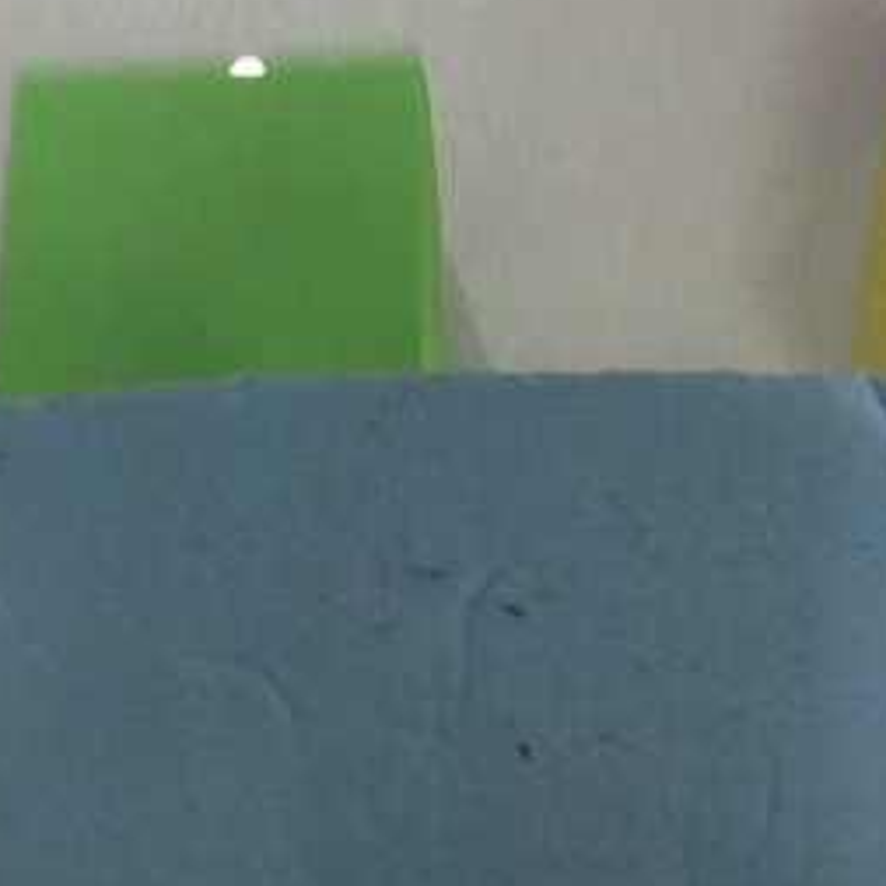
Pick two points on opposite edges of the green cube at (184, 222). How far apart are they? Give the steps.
Actual size: about 6.2 cm
Edge pixels: (1, 235), (438, 206)
Size in the image = sqrt((438 - 1)^2 + (235 - 206)^2) = 438 px
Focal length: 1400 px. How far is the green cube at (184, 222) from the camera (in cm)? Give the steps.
Depth = focal length * actual size / size in the image = 1400 * 6.2 / 438 = 19.8 cm
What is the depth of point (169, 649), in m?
0.062
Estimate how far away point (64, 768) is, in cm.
6.3
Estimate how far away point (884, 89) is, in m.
0.254
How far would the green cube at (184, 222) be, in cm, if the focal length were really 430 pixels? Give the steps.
Depth = focal length * actual size / size in the image = 430 * 6.2 / 438 = 6.1 cm
